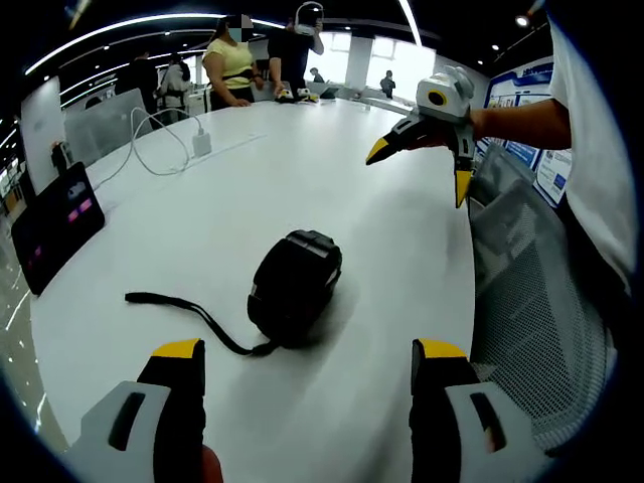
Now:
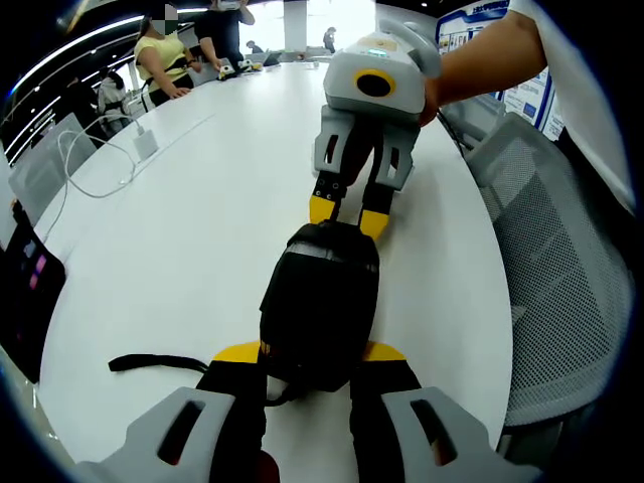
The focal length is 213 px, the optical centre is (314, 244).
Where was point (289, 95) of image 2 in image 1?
[334, 132]
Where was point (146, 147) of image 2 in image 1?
[202, 147]
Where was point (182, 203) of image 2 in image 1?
[225, 200]
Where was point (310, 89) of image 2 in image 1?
[359, 130]
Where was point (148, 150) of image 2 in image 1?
[203, 150]
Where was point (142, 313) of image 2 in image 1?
[170, 266]
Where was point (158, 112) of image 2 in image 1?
[216, 115]
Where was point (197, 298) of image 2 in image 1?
[218, 267]
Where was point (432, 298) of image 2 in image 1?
[400, 315]
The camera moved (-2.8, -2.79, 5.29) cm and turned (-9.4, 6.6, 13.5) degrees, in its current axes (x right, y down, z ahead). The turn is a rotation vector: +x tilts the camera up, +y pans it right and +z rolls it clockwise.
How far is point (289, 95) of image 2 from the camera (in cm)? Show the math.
In image 1: (334, 132)
Lens distortion: too large to triangulate
Depth ≈ 51.4 cm
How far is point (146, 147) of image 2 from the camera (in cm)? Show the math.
In image 1: (202, 147)
Lens distortion: too large to triangulate
Depth ≈ 29.5 cm
